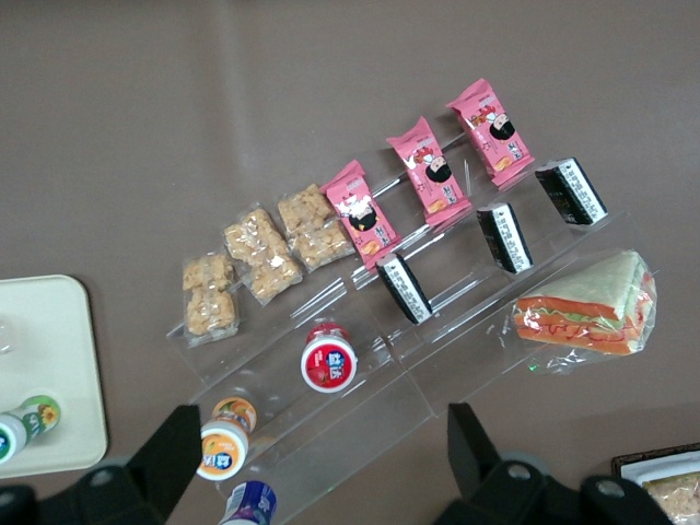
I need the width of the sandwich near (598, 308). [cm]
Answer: 12.3 cm wide.
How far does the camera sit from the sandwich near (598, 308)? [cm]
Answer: 35.1 cm or so.
